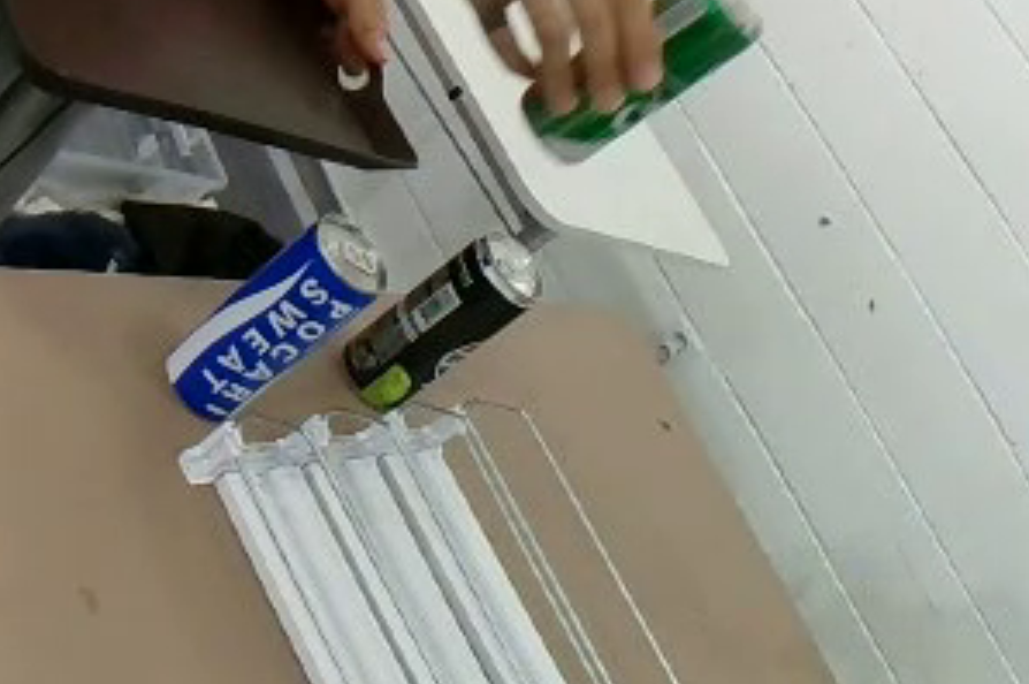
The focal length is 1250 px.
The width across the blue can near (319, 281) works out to 4.9 cm.
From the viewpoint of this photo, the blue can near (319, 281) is 62.0 cm away.
